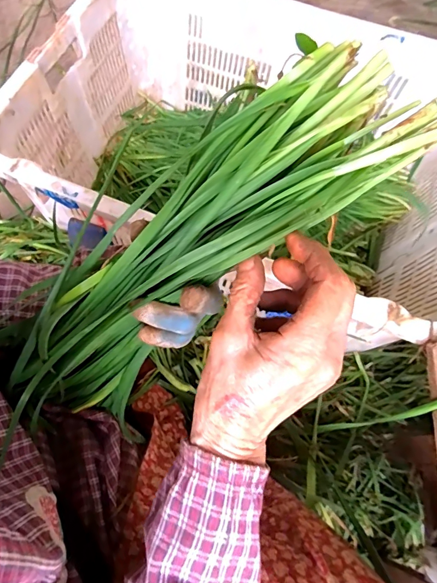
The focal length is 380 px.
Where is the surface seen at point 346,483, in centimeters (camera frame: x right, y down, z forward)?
(19.1, 29.5, 62.0)

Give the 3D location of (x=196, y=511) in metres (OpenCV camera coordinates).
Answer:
(-0.015, 0.126, 0.221)

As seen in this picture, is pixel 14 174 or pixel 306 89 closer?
pixel 306 89

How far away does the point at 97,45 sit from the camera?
2.111 feet

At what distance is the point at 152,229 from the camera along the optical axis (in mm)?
267

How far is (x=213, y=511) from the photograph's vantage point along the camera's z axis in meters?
0.220

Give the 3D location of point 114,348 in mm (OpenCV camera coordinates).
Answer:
(-91, 48, 316)

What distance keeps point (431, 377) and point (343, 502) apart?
0.318 meters

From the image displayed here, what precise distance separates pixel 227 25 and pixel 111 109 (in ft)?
0.888

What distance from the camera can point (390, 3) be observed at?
117.7 cm

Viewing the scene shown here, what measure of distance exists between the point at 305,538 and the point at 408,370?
404 mm

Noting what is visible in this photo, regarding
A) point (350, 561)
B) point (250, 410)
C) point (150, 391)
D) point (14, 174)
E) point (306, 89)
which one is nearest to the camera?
point (250, 410)

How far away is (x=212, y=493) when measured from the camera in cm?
22.1

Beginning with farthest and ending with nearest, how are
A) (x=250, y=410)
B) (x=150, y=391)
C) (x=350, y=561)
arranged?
(x=150, y=391) → (x=350, y=561) → (x=250, y=410)

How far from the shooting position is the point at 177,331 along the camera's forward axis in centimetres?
29.8

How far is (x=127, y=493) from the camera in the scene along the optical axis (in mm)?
363

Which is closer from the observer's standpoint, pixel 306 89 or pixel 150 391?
pixel 306 89

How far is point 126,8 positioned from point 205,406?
2.428ft

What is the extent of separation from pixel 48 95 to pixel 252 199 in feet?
1.648

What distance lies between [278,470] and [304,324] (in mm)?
463

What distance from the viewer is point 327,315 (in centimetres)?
21.4

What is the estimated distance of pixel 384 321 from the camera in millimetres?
436
